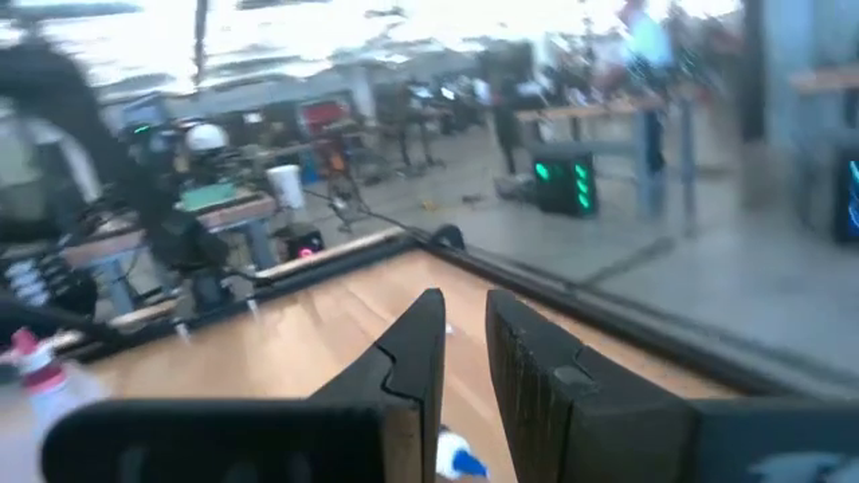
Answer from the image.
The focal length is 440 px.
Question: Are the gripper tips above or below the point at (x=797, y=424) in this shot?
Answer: Above.

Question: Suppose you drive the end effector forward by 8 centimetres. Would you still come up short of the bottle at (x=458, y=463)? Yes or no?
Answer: Yes.

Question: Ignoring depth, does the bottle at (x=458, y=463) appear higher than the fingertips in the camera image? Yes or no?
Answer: No.

